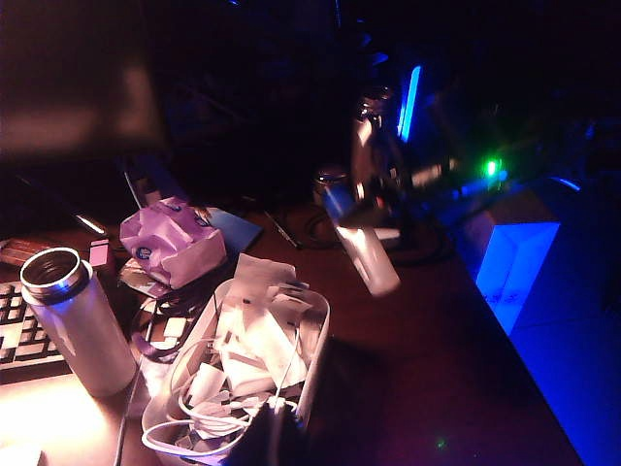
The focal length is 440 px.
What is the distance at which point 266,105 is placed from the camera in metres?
1.07

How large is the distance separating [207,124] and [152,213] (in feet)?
1.33

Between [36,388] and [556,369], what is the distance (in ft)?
4.60

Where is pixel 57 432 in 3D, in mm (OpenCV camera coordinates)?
(-305, 232, 516)

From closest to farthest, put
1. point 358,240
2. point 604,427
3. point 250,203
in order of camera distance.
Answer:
1. point 358,240
2. point 250,203
3. point 604,427

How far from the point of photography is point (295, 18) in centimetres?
104.3

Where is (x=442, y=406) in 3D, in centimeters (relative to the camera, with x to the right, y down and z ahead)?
(15.1, 20.9, 53.8)

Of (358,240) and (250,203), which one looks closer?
(358,240)

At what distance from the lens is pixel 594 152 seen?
368mm

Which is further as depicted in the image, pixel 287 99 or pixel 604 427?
pixel 604 427

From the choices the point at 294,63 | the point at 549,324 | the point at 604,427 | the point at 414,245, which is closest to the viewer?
the point at 414,245

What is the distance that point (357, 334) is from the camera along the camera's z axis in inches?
24.30

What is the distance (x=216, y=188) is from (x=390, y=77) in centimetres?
46.3

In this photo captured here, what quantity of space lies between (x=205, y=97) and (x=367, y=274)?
691 millimetres

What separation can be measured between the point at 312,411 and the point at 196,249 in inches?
10.94

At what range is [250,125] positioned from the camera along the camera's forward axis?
1.05 metres

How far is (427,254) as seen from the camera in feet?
2.42

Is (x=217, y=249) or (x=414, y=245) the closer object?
(x=217, y=249)

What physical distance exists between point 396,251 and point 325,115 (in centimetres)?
49.2

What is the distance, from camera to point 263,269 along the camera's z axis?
1.733 ft

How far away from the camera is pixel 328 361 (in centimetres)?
58.4

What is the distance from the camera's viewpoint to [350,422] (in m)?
0.52

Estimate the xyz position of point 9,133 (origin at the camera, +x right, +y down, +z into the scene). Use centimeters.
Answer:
(-49.1, -16.0, 70.1)
